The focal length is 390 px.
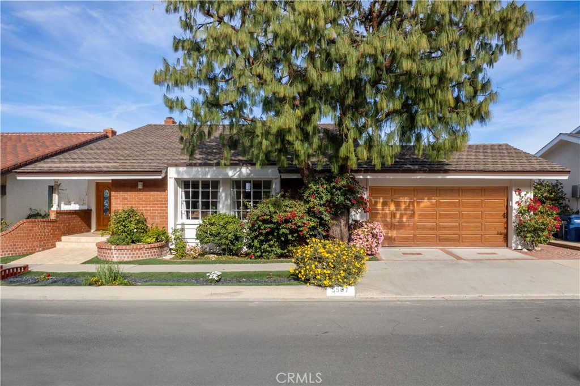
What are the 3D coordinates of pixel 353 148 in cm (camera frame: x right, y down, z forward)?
(155, -108, 955)

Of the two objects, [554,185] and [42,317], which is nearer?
[42,317]

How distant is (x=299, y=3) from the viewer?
27.5 feet

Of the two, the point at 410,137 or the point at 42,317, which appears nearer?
the point at 42,317

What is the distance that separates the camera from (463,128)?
960cm

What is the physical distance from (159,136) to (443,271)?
43.5 feet

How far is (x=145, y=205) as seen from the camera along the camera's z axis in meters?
13.4

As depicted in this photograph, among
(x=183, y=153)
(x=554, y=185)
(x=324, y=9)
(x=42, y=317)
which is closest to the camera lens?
(x=42, y=317)

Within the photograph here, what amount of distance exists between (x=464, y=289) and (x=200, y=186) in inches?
348

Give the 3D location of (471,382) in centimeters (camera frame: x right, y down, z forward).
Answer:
(198, 206, 427)

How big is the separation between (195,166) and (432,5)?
328 inches

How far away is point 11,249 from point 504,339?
45.8 ft

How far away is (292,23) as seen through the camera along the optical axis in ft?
28.3

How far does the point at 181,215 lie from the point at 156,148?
3.69m

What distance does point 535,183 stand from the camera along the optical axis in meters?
16.4

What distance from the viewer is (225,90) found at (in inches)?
371

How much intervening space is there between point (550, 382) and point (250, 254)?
8.66 m

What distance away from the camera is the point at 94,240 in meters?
13.9

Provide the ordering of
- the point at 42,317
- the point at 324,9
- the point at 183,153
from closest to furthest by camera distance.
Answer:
the point at 42,317 < the point at 324,9 < the point at 183,153

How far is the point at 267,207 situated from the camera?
11.4 m

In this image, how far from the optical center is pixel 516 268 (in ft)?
33.0

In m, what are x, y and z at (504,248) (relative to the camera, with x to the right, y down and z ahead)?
(7.23, 1.86, 13.23)

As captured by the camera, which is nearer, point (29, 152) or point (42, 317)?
point (42, 317)
